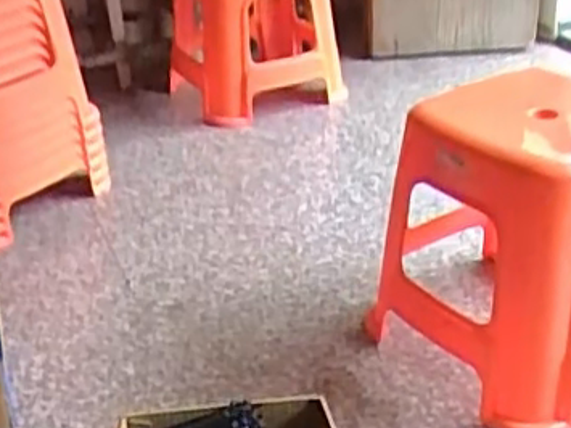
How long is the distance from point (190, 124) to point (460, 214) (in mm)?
720

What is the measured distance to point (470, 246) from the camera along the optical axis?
1.427 m

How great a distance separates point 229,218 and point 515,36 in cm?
112.0

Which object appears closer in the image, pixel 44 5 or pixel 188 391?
pixel 188 391

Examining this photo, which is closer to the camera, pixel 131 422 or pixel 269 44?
pixel 131 422

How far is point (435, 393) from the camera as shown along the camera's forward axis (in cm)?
110.6

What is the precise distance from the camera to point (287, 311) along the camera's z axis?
1259 millimetres

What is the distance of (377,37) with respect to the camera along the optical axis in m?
2.275

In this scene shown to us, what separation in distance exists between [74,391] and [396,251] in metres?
0.439

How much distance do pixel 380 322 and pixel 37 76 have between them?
641 mm

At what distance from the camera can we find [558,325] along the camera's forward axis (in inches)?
39.81

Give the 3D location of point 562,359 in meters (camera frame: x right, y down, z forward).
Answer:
(0.308, 0.162, 1.013)

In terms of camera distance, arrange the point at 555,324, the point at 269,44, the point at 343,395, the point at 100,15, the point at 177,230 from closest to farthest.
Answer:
the point at 555,324, the point at 343,395, the point at 177,230, the point at 100,15, the point at 269,44

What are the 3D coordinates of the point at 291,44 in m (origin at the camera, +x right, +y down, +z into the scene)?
(0.014, -0.376, 2.017)

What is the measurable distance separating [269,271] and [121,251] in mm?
234

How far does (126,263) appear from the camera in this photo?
137.6 cm

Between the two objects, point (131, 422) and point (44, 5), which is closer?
point (131, 422)

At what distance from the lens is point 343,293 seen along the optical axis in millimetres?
1324

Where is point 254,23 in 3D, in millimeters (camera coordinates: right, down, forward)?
(-65, -404, 1928)

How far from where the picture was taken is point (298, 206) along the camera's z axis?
152.6cm

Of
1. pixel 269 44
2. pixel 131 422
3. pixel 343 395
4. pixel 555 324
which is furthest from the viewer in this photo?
pixel 269 44

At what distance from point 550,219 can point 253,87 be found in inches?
38.78

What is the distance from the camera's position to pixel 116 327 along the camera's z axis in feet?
4.058
